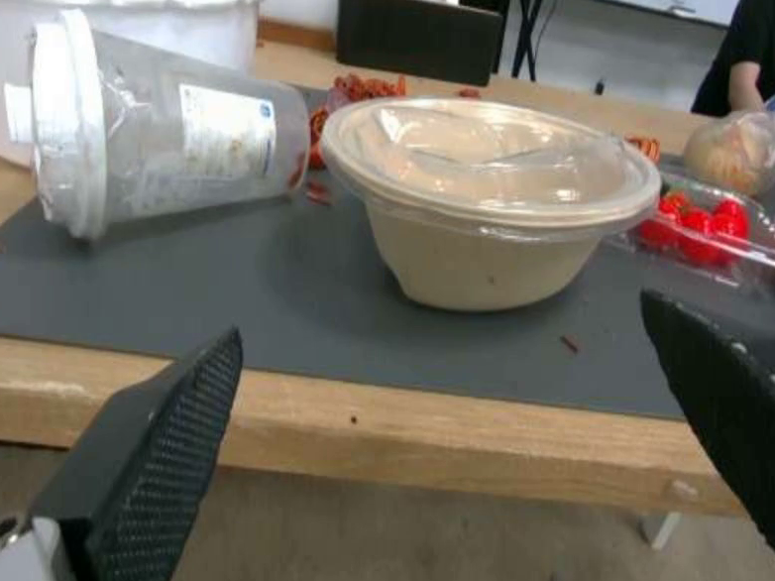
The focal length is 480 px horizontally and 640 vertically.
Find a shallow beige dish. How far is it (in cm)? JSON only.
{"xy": [486, 226], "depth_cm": 21.3}
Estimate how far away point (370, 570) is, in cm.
102.3
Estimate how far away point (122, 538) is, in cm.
7.3
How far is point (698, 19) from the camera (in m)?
2.570
